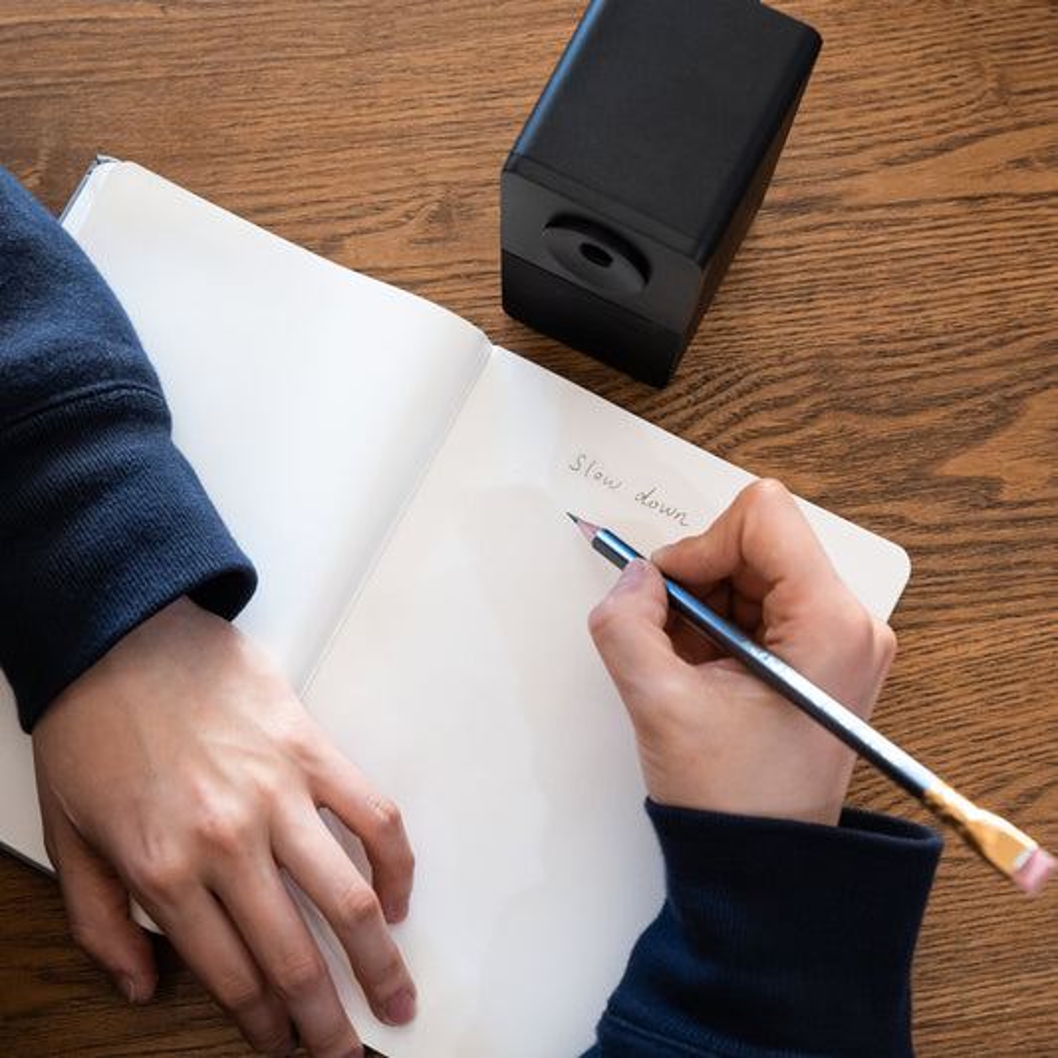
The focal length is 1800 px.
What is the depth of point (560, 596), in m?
0.636
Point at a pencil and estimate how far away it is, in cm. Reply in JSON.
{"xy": [852, 729], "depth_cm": 56.3}
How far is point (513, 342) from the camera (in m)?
0.671
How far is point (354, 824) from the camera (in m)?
0.606
